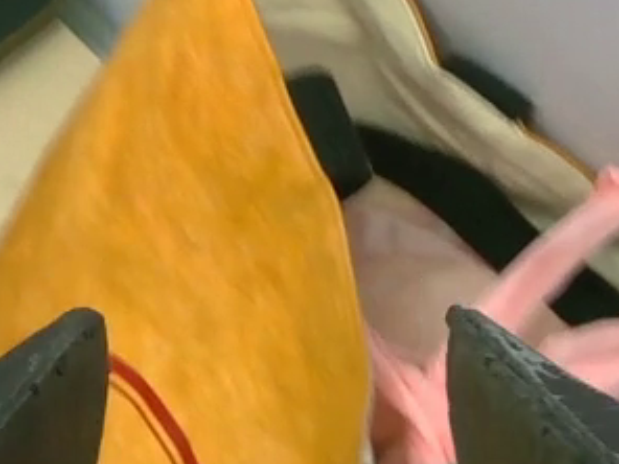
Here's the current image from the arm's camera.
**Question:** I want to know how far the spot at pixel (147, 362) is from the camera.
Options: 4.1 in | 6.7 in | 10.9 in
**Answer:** 10.9 in

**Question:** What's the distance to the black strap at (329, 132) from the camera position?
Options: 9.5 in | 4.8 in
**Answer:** 9.5 in

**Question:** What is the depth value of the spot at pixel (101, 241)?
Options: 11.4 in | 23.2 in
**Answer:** 11.4 in

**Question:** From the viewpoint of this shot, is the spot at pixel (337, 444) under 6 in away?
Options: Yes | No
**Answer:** No

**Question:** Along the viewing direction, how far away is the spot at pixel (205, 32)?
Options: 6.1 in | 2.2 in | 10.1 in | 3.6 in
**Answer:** 10.1 in

